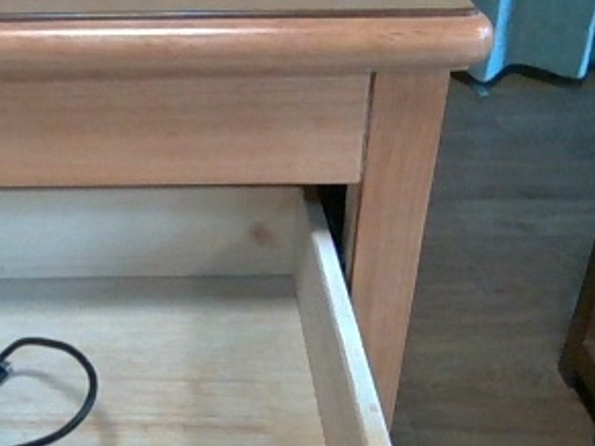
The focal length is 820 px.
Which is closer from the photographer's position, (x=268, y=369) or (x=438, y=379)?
(x=268, y=369)

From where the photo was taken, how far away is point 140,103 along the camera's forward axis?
392 millimetres

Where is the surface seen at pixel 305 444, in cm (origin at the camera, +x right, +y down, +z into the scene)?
(0.4, 11.2, 41.4)

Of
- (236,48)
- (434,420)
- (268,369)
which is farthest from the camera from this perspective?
(434,420)

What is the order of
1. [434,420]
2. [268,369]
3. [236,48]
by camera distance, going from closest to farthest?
[236,48], [268,369], [434,420]

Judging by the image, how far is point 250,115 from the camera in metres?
0.40

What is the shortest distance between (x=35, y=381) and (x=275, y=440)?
138 millimetres

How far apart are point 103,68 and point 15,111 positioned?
52 millimetres

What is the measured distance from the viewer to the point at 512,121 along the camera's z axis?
151.8cm

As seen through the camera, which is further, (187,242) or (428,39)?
(187,242)

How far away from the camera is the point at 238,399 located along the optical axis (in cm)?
44.0

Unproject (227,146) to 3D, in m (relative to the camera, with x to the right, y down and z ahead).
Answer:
(-0.036, -0.039, 0.411)

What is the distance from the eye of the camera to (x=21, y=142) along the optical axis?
0.40 metres

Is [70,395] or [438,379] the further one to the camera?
[438,379]

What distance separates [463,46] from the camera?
15.40 inches

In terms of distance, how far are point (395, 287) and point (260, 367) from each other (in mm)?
89

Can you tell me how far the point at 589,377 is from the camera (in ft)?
2.92

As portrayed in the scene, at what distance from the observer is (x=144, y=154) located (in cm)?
40.7

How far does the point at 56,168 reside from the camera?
0.41 metres

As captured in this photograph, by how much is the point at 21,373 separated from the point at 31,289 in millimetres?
76

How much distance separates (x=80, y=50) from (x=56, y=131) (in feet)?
0.16

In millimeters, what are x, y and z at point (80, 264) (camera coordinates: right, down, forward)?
(-140, 27, 515)

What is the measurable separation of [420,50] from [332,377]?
160 mm
